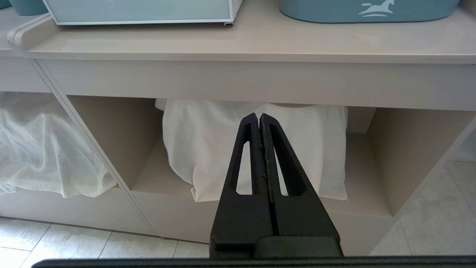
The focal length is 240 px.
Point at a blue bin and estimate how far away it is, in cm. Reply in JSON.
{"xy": [328, 11], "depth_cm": 43.8}
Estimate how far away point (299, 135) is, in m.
0.624
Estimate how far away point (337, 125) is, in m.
0.623
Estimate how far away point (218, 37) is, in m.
0.434
